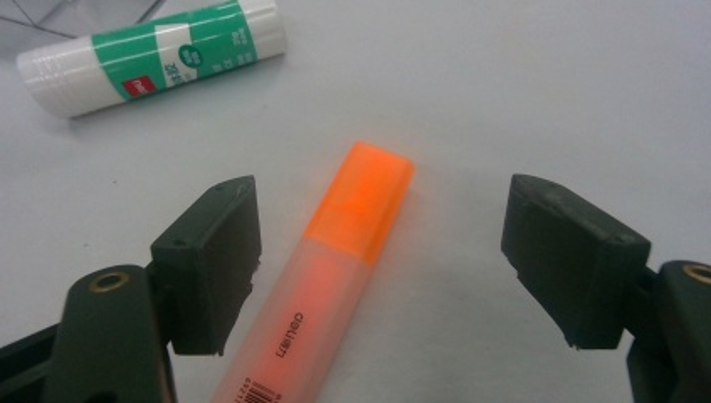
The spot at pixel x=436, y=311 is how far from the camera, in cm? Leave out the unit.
11.7
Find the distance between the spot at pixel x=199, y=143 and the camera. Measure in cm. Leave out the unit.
14.6
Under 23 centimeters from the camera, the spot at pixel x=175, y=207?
Yes.
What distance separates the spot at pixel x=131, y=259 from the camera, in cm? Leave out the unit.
12.4
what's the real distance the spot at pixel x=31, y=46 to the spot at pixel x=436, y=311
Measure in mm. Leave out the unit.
213
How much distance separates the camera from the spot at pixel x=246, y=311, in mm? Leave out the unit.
116
